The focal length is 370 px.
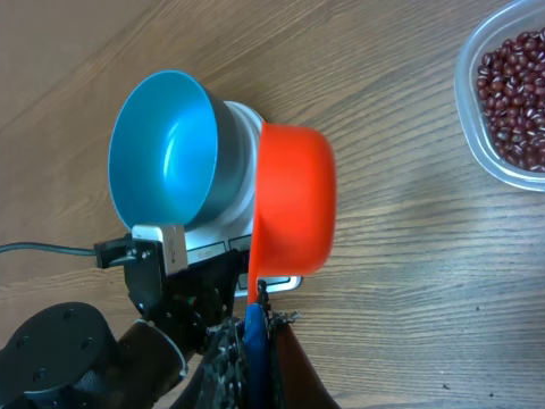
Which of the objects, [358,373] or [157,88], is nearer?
[358,373]

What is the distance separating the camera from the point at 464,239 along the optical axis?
292 mm

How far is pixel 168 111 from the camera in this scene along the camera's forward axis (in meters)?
0.408

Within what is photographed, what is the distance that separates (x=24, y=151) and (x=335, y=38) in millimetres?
731

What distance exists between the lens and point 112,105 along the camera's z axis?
592 millimetres

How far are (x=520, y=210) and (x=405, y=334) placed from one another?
0.133 m

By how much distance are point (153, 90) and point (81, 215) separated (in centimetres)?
35.1

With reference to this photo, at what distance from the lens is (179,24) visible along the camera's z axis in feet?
1.667

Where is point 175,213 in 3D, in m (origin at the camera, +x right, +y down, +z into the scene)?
(-0.109, 0.010, 0.415)

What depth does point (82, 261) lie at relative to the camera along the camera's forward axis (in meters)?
0.618

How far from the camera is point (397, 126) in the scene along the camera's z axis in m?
0.327

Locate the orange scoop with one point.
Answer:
(292, 210)

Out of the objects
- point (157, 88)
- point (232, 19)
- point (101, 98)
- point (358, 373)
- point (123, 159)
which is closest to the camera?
point (358, 373)

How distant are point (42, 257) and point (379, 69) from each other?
2.279 feet

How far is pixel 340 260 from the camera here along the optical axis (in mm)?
352

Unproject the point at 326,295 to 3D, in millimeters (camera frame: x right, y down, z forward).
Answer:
(52, 88, 358)

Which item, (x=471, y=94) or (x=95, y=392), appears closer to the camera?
(x=95, y=392)

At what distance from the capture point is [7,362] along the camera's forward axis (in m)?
0.200
